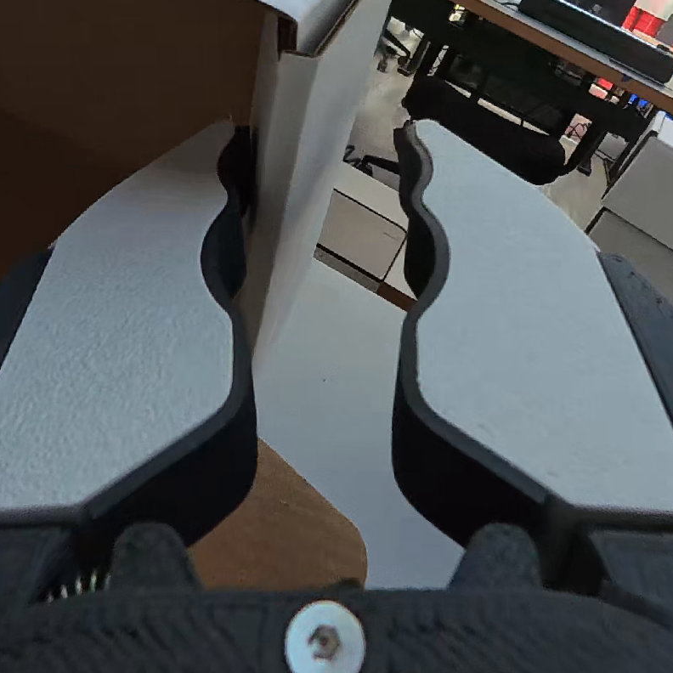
Estimate depth: the point at (588, 540). I need it in centimeters.
Around 6.8 cm.
Estimate depth: the point at (563, 189). I need it in centimeters.
Around 348.6 cm.
Estimate depth: the point at (256, 18). I need it in centimeters.
Around 15.0 cm.
Estimate depth: the point at (225, 353). I need it in centimeters.
Around 8.1 cm.
Estimate depth: the point at (669, 141). I need it in centimeters.
Around 39.3 cm.
Estimate depth: the point at (626, 351). I need it in centimeters.
Around 8.2 cm.
Work out how far the point at (546, 559) is from the camera's viewpoint. I need it in centimeters.
Around 7.2 cm.
how far the point at (669, 141) from the point at (225, 353)
I need it in centimeters.
Around 39.7 cm.
